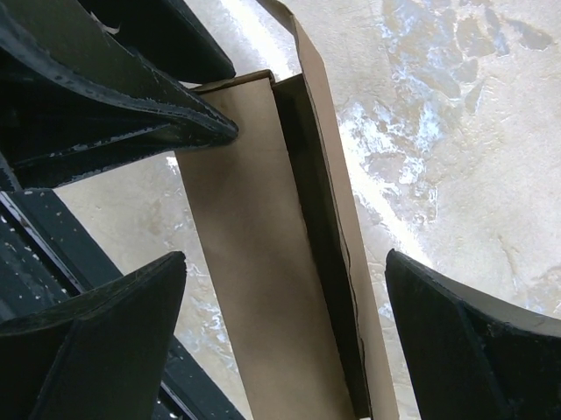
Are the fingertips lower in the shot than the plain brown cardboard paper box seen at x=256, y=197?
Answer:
Yes.
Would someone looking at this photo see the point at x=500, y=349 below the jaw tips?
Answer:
Yes.
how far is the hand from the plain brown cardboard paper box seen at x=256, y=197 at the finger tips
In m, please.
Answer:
The gap is 0.029 m.
